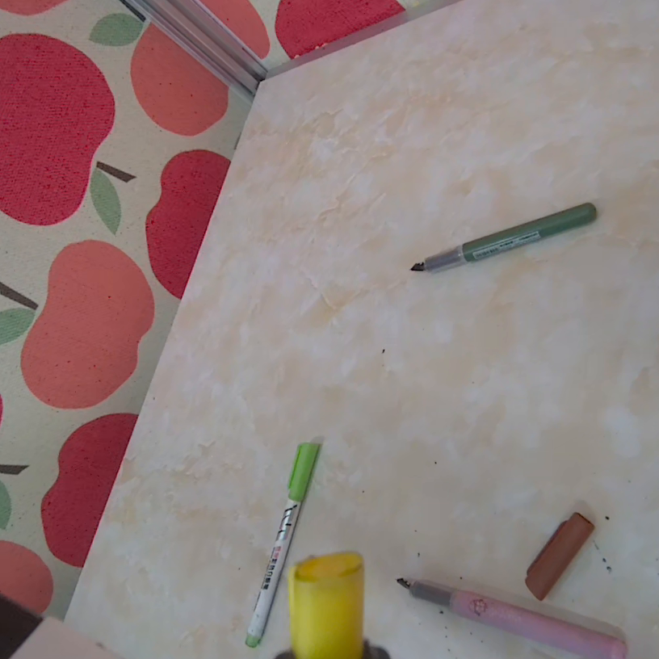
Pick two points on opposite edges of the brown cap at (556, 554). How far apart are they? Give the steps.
Actual span: about 4.3 cm
Opposite edges: (530, 592), (584, 516)
Apparent span = sqrt((584 - 530)^2 + (592 - 516)^2) = 93 px
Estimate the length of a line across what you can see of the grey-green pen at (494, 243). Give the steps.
Actual span: about 11.6 cm
Opposite edges: (416, 270), (597, 210)
Apparent span = sqrt((597 - 416)^2 + (270 - 210)^2) = 191 px
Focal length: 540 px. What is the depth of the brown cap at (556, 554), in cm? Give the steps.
Depth = focal length * actual span / apparent span = 540 * 4.3 / 93 = 25.0 cm
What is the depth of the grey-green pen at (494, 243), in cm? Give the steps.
Depth = focal length * actual span / apparent span = 540 * 11.6 / 191 = 32.8 cm
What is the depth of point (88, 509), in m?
0.664
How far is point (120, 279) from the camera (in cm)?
65.3
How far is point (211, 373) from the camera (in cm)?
54.2
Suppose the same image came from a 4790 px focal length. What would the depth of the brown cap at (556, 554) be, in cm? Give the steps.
Depth = focal length * actual span / apparent span = 4790 * 4.3 / 93 = 221.5 cm
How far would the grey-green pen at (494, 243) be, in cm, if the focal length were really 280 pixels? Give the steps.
Depth = focal length * actual span / apparent span = 280 * 11.6 / 191 = 17.0 cm
